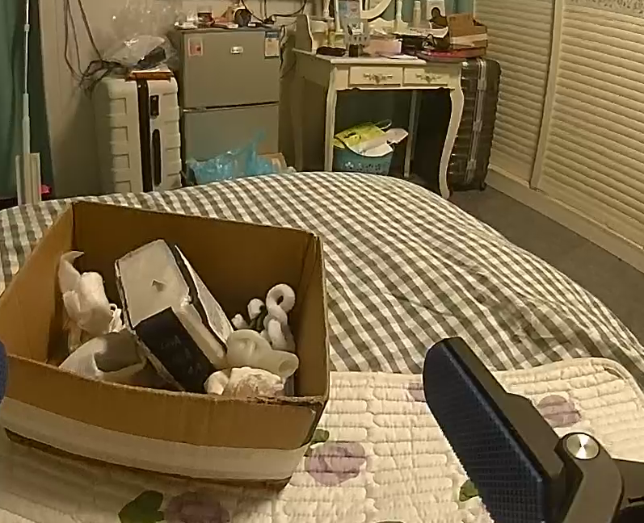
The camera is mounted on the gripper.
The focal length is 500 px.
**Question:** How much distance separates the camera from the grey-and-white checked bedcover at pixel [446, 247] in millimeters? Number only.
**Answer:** 587

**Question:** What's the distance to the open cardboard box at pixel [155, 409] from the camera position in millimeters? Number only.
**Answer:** 262

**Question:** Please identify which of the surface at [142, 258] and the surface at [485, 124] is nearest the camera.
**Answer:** surface at [142, 258]

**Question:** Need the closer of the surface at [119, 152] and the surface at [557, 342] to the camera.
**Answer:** surface at [557, 342]

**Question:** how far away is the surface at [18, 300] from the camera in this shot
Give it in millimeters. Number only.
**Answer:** 298

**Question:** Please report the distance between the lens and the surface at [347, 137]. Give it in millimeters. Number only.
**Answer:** 2148

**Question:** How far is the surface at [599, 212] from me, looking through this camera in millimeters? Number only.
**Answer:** 2081

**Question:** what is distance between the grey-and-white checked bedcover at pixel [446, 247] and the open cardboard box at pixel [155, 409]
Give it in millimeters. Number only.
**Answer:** 416

